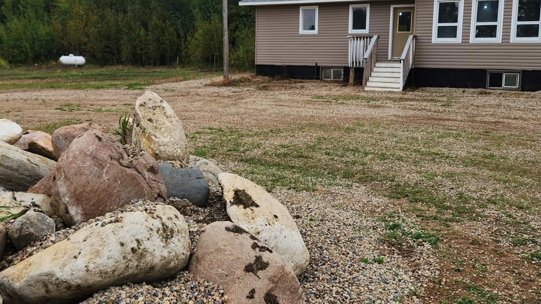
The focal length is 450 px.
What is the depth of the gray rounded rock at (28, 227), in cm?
256.2
